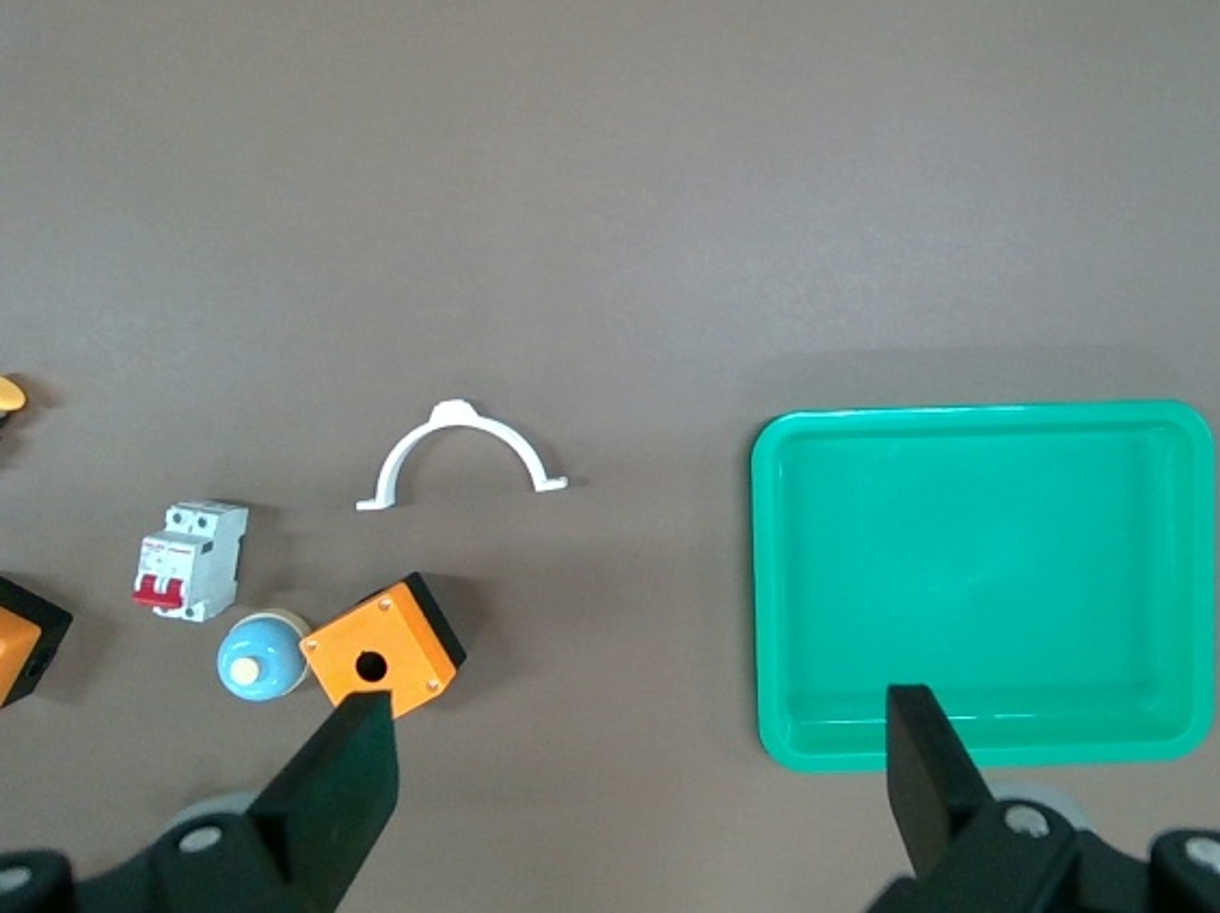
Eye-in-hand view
Q1. Swinging the camera left or right would put the green tray at (1009, 557) closer to the centre of view. Which is it?
A1. right

Q2. Suppose a sheet of paper hides the photo's left half. Would most of the green tray at (1009, 557) be hidden?
A2. no

Q3. If the camera were level and pointing due north, would the blue domed button at (262, 663) be toward the west or east?
A3. west

